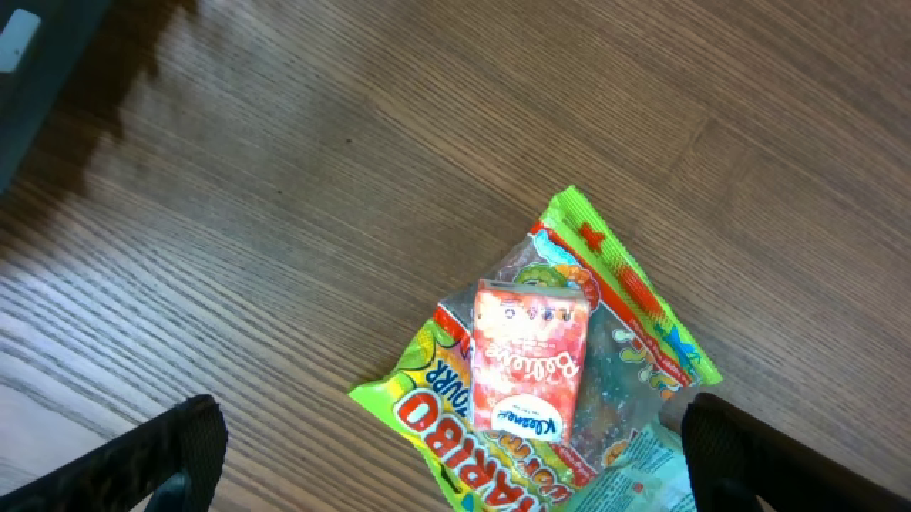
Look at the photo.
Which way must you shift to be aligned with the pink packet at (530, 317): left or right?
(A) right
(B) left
(A)
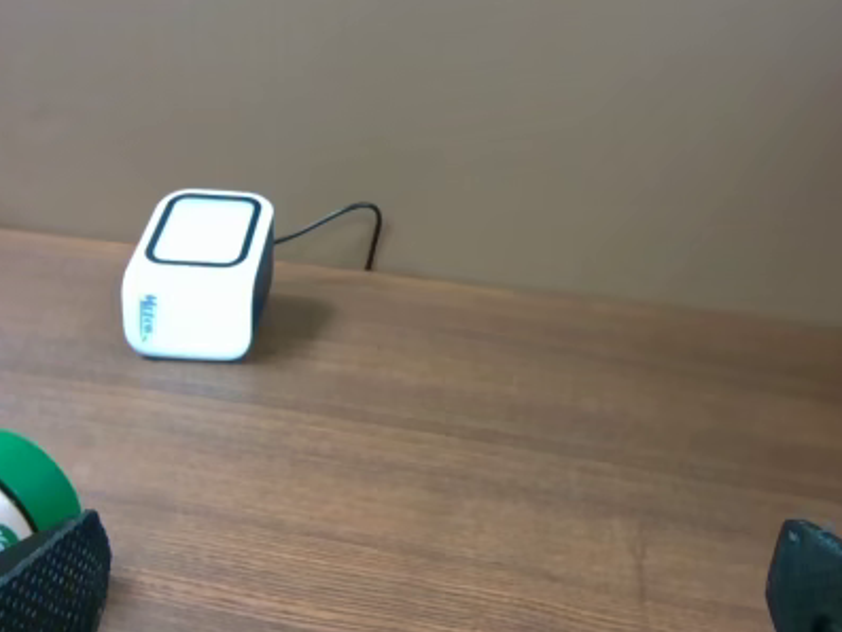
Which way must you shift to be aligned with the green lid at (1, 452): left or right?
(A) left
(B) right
(A)
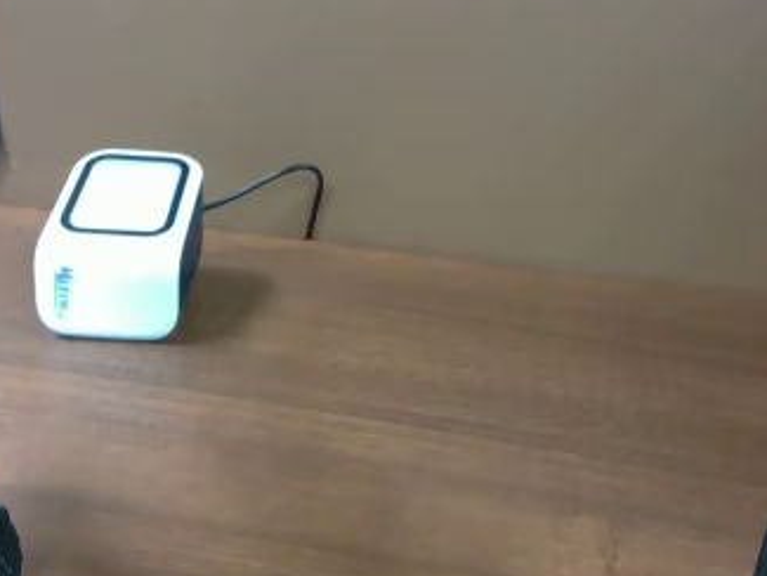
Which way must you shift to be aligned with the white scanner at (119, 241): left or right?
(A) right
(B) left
(B)
